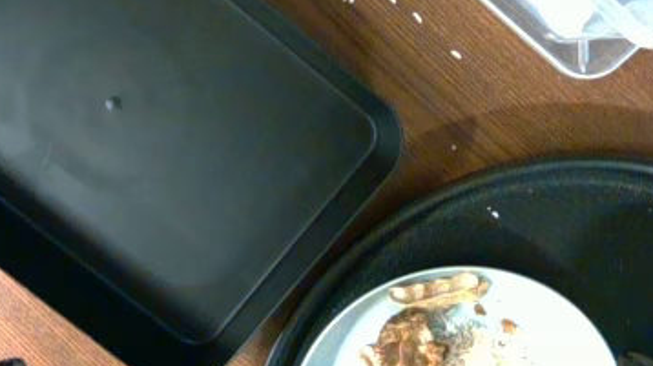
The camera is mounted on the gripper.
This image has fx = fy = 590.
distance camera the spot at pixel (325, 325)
Approx. 33 centimeters

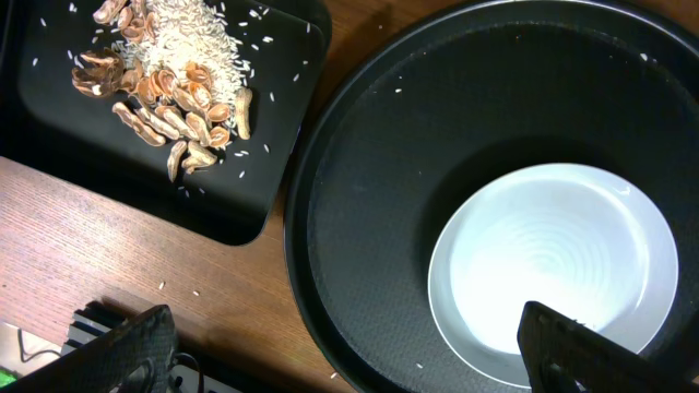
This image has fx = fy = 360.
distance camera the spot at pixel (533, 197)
Approx. 28 centimeters

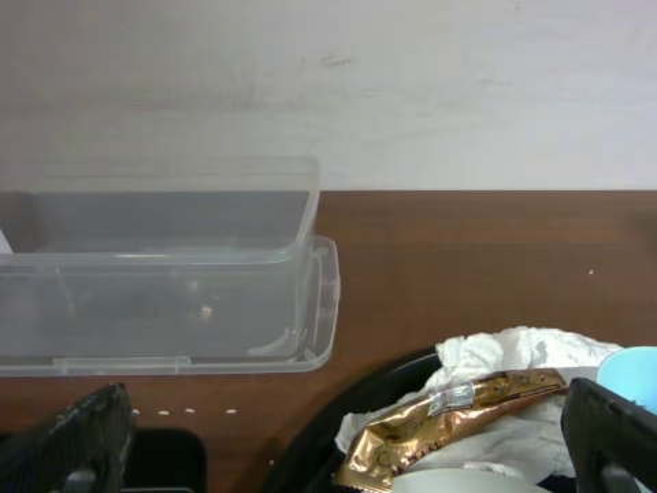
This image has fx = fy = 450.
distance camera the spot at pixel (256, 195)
Approx. 48 centimeters

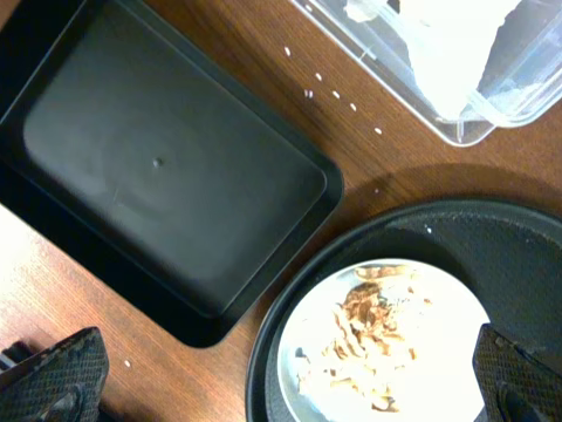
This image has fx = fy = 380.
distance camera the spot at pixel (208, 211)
Approx. 33 centimeters

